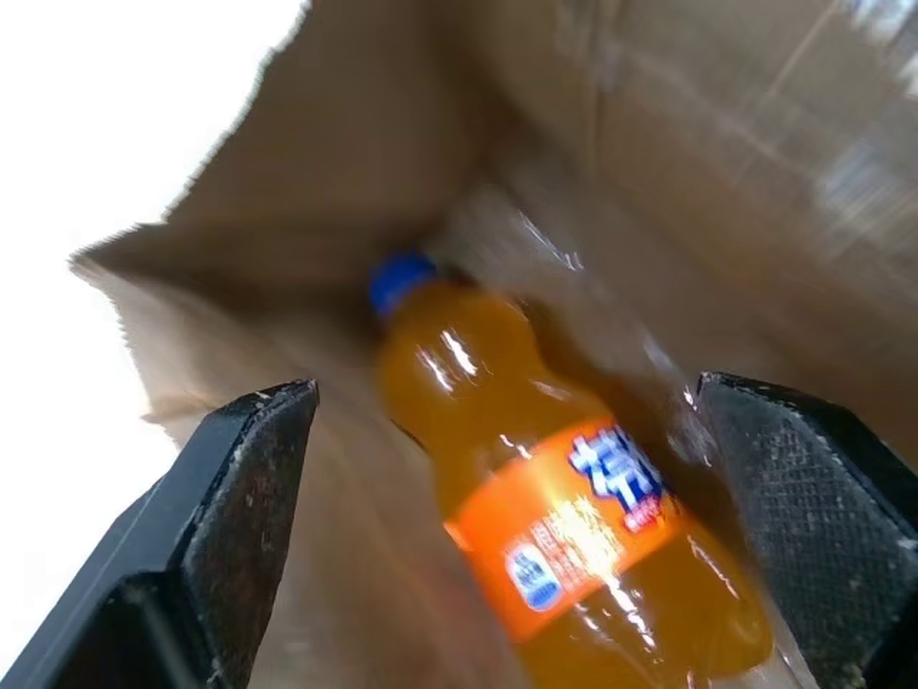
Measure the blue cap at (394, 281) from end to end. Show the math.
Physical size ≈ 2.4 cm
Edges: (371, 301), (424, 257)
Size in pixels = √((424 − 371)² + (301 − 257)²) = 69 px
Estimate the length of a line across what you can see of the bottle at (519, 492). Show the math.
Physical size ≈ 5.5 cm
Edges: (451, 531), (625, 434)
Size in pixels = √((625 − 451)² + (531 − 434)²) = 199 px
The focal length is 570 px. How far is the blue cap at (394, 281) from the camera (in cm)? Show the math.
Depth = focal length × physical size / size in pixels = 570 × 2.4 / 69 = 19.8 cm
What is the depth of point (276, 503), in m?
0.083
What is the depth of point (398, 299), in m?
0.185
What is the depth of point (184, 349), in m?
0.115
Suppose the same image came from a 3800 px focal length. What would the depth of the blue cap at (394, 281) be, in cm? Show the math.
Depth = focal length × physical size / size in pixels = 3800 × 2.4 / 69 = 132.2 cm
